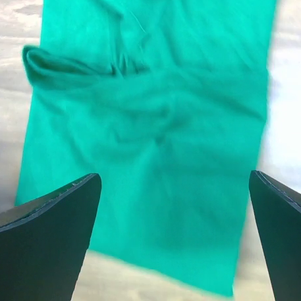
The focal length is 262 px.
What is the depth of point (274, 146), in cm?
23.0
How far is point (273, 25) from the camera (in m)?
0.223
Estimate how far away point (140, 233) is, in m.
0.252
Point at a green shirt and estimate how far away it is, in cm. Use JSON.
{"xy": [162, 117], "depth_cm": 24.0}
